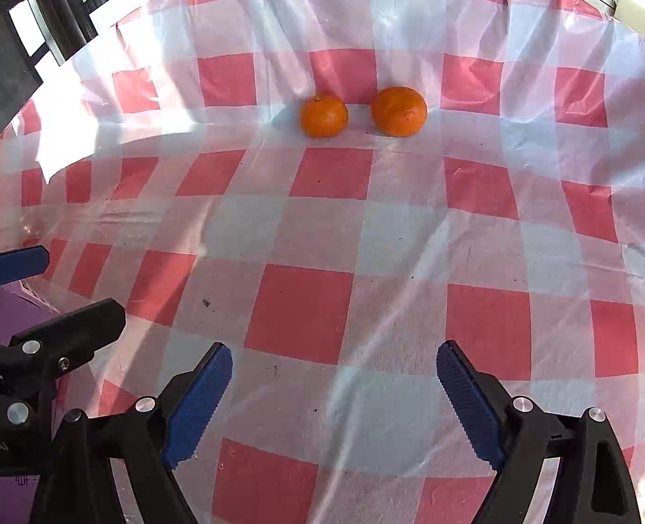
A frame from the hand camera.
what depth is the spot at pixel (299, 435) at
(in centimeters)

That's 13.4 centimeters.

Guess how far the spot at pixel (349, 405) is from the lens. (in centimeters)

Roughly 13.8 centimeters.

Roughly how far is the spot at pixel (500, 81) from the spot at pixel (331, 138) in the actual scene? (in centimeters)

I'd say 16.3 centimeters.

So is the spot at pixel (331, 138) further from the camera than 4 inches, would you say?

Yes

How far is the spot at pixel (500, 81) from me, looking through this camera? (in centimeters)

About 17.7 centimeters.

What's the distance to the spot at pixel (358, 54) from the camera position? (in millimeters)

It's roughly 194 millimeters from the lens.

